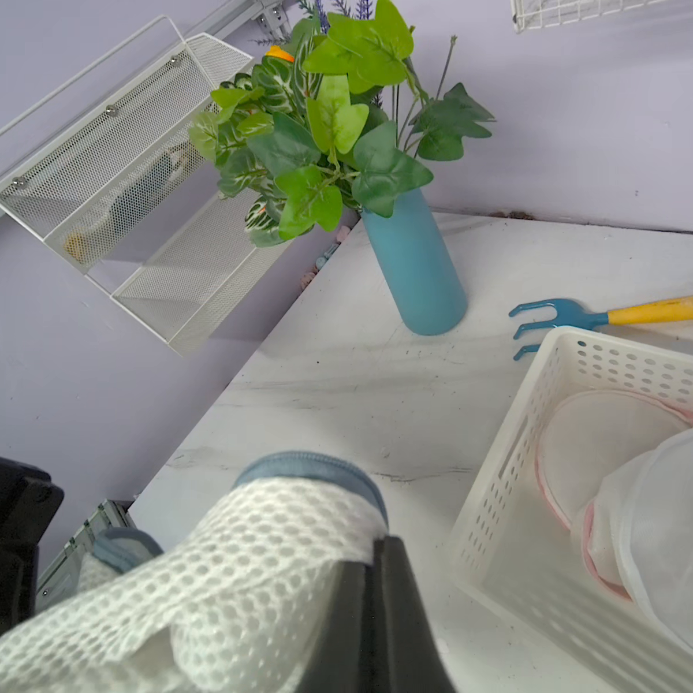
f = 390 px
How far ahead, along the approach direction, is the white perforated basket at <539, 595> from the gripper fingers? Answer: 15.6 cm
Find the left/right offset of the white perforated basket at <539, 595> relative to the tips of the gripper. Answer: right: 15.2 cm
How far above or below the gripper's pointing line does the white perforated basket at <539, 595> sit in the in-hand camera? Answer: down: 26.4 cm
